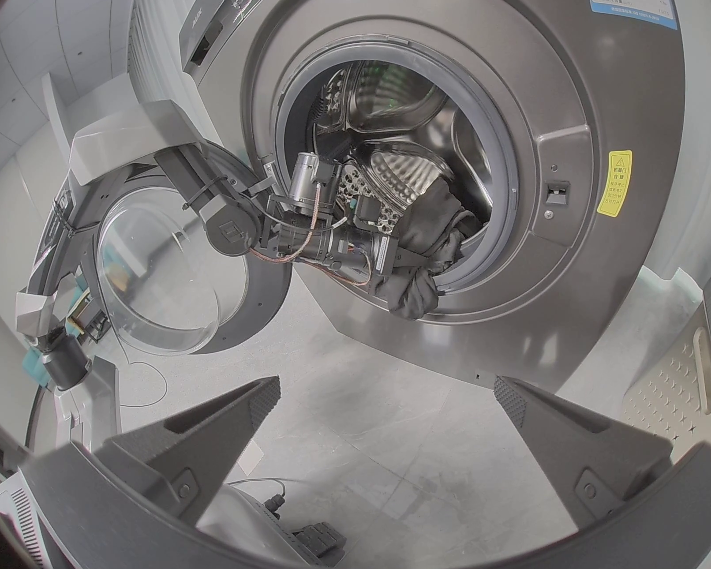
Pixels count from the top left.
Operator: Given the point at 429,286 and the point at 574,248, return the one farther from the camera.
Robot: That's the point at 429,286.
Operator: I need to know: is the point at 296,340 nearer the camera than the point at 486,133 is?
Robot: No.
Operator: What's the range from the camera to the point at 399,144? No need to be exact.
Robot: 47 cm or so.
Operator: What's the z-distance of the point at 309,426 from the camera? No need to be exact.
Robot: I'd estimate 56 cm.
